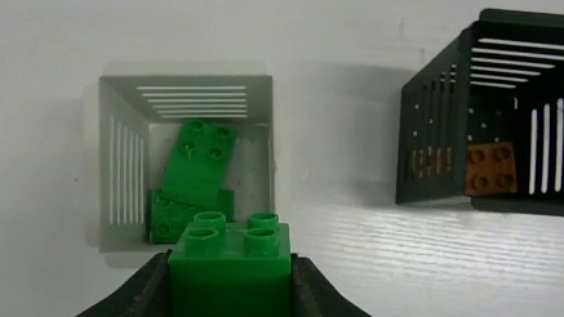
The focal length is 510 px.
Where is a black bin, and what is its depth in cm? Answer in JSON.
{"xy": [528, 117], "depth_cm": 30.3}
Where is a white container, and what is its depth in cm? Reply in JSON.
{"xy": [138, 106], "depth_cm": 26.6}
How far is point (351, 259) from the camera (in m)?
0.314
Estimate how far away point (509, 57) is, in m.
0.251
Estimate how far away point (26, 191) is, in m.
0.315
